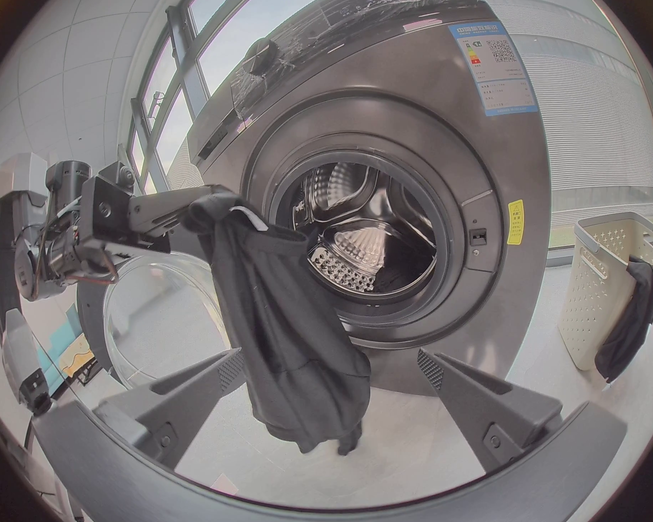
### What's the front-to-back distance from the spot at x=351, y=98 to the spot at x=485, y=282, relative to the camera in centimeters?
roughly 3.5 cm

### What's the front-to-back distance from the spot at x=227, y=145 to the spot at x=379, y=213, relative to the camera in centimeters?
roughly 24.3 cm

### What's the front-to-back distance from the spot at x=407, y=132 to the spot at x=334, y=187, relative to the camera in centimeters?
roughly 38.7 cm

### distance from camera to the spot at x=402, y=109 in centimeters?
roughly 16.1 cm

### How far off is the spot at x=334, y=187 from the spot at x=351, y=98 in centimeters?
roughly 38.7 cm

